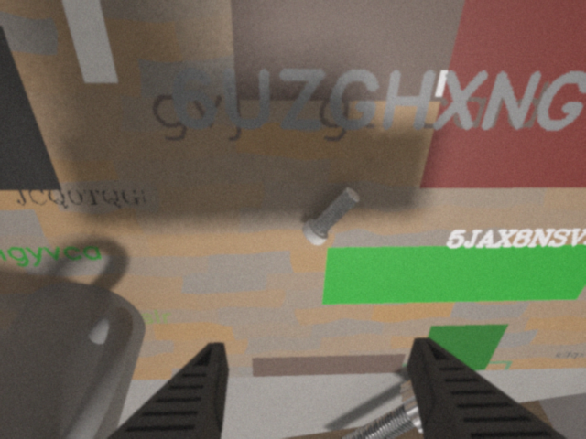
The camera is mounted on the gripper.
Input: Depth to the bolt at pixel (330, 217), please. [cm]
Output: 18.7 centimetres.
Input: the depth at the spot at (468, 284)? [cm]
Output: 23.1 centimetres.
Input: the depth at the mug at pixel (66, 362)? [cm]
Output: 18.2 centimetres.
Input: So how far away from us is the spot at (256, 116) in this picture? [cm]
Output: 16.6 centimetres.
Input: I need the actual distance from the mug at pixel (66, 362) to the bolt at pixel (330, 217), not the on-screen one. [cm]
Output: 13.3 centimetres.
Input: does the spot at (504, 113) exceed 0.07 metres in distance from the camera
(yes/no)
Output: Yes.
